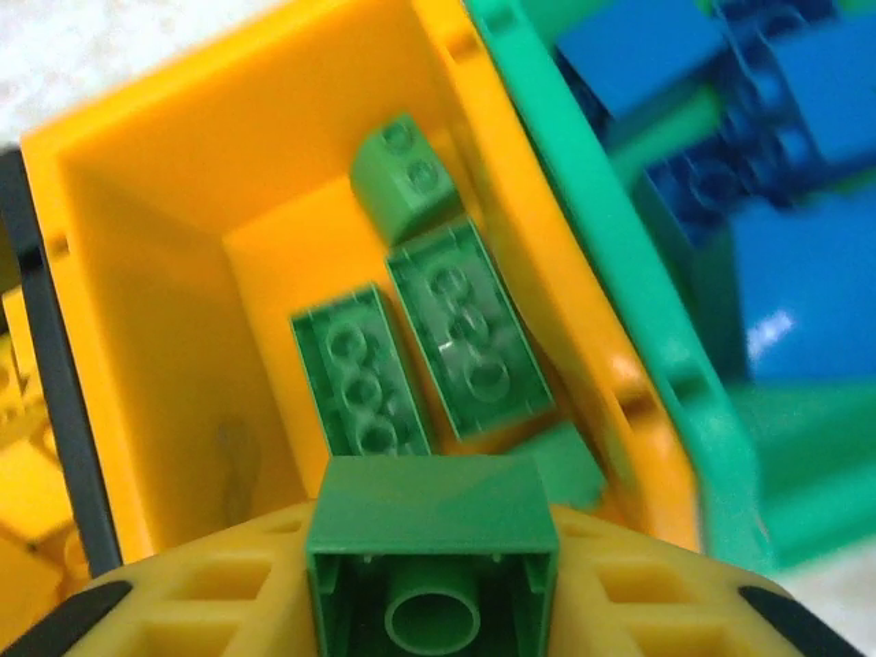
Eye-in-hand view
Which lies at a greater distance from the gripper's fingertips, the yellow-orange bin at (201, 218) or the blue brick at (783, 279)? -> The yellow-orange bin
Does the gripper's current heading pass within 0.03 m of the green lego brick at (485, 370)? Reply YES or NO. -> YES
